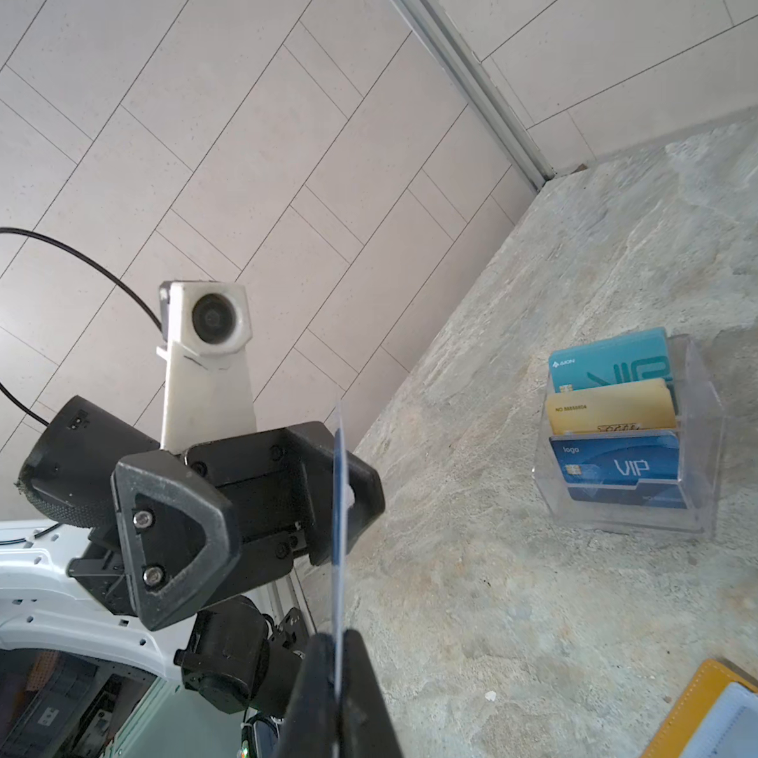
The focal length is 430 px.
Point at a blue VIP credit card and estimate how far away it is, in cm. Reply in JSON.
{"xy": [623, 359], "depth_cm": 32.6}
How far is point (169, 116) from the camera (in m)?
0.61
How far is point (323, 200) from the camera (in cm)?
68.5
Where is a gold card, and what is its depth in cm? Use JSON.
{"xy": [636, 404], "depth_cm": 30.9}
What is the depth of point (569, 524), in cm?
35.6
